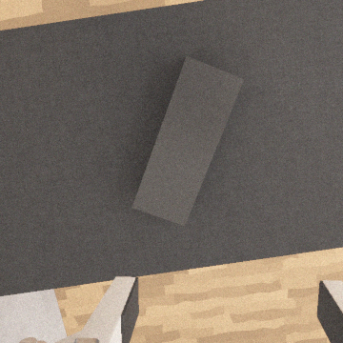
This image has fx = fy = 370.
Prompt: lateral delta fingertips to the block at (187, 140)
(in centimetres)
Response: It's 2.5cm left.

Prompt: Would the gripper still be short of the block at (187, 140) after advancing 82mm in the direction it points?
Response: Yes

